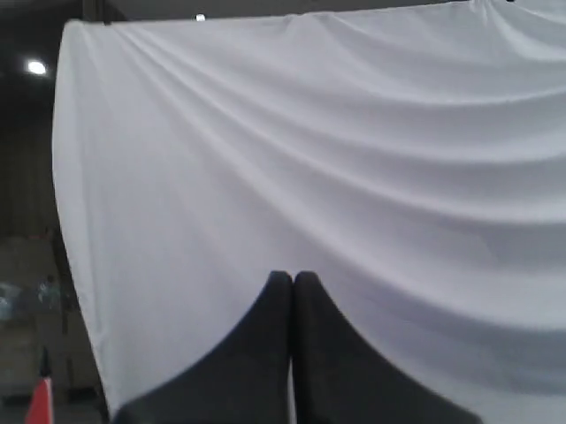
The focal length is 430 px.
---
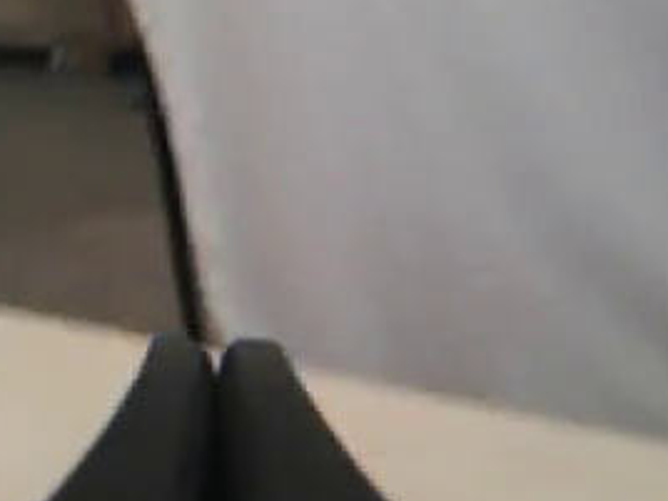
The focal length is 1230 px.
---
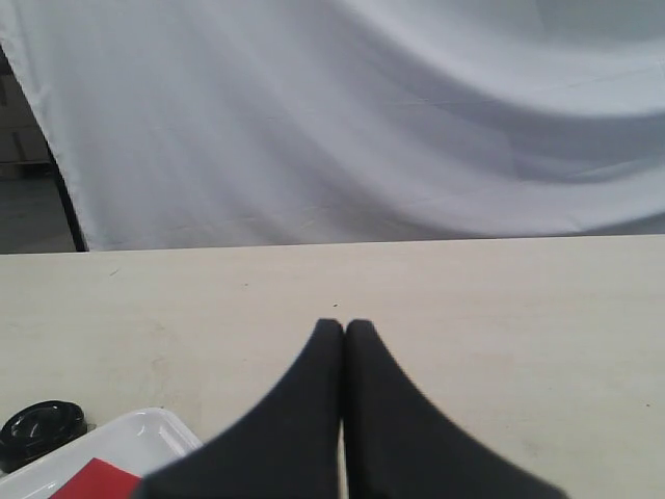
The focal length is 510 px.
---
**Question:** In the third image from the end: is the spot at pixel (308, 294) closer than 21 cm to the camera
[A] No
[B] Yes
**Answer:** [B] Yes

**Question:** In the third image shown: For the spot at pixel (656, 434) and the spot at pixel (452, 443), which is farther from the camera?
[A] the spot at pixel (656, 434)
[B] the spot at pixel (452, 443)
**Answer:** [A] the spot at pixel (656, 434)

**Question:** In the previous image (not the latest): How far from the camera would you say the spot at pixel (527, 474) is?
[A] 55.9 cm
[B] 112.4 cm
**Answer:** [A] 55.9 cm

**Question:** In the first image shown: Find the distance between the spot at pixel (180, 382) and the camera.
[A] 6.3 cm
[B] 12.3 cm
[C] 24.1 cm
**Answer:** [A] 6.3 cm

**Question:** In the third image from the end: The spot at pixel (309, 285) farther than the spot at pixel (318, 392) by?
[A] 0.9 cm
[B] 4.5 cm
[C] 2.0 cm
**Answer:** [B] 4.5 cm

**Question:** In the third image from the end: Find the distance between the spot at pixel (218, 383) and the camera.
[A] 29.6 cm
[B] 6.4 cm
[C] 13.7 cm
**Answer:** [B] 6.4 cm

